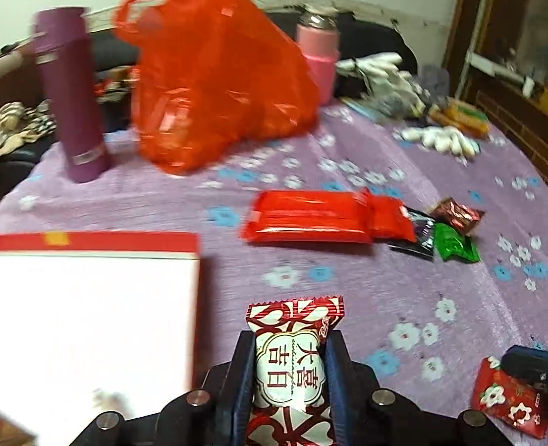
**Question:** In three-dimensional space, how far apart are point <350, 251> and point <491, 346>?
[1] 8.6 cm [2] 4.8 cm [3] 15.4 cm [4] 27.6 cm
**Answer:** 3

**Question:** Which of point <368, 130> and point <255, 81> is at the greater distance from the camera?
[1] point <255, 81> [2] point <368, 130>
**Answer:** 2

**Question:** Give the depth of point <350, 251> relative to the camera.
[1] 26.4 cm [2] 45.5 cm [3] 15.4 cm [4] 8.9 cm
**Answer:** 1

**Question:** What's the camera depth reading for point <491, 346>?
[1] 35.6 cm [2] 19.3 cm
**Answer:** 2

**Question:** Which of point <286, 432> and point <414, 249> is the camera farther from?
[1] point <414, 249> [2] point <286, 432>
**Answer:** 1

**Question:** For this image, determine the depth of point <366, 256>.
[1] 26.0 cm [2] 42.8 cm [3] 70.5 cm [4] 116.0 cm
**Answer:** 1

